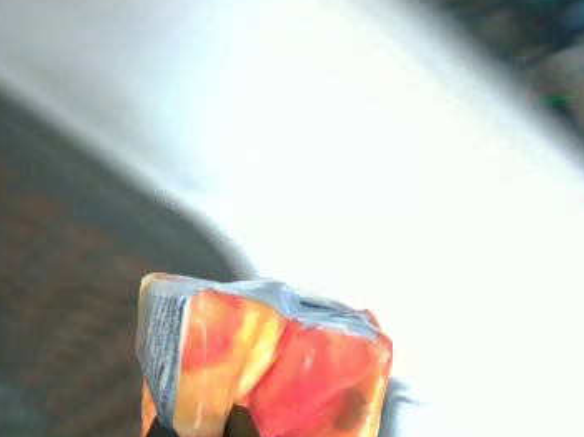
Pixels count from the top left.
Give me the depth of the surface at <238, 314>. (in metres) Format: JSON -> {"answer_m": 0.092}
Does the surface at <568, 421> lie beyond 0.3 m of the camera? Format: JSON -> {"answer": true}
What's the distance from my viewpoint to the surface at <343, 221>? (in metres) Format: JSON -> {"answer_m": 0.577}
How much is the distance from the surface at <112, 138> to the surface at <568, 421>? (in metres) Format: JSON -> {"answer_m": 0.667}
